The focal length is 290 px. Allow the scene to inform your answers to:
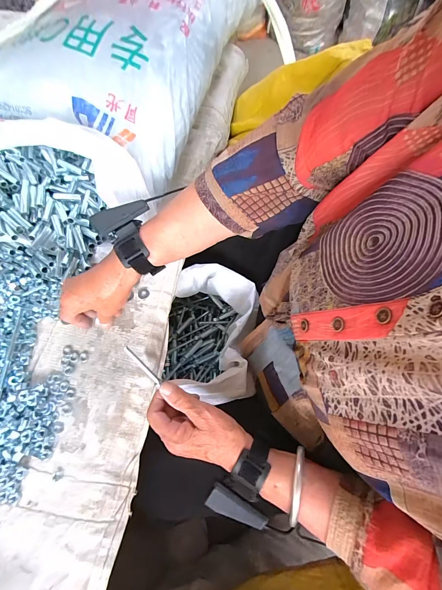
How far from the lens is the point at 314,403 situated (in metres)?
0.30

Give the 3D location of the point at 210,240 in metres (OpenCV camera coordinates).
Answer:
(-0.013, -0.066, 0.357)

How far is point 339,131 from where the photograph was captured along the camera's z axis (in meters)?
0.25

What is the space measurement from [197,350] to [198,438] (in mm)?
273

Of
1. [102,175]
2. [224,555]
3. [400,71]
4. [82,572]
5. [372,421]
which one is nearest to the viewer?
[400,71]

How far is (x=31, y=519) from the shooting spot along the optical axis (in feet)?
1.15

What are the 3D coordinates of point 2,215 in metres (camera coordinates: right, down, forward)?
(-0.348, -0.126, 0.463)

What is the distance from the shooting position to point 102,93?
0.45 m

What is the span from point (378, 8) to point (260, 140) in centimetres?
157.2

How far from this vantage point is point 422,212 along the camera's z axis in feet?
0.69

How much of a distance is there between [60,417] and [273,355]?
0.31 metres

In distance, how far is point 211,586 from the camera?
0.46 meters

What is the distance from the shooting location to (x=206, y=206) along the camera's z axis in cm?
33.1

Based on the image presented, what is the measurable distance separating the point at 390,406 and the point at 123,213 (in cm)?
34.1

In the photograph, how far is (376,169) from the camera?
238 mm

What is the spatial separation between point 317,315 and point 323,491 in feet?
0.60

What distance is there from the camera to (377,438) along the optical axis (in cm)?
23.6

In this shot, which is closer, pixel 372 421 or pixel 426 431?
pixel 426 431

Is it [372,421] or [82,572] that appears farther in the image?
[82,572]

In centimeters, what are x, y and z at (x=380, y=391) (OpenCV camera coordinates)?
(12.7, 7.7, 23.3)

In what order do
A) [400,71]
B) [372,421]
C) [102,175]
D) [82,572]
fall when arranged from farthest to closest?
[102,175] > [82,572] > [372,421] > [400,71]

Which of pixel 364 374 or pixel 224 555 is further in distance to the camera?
pixel 224 555

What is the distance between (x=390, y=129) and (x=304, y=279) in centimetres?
14.6
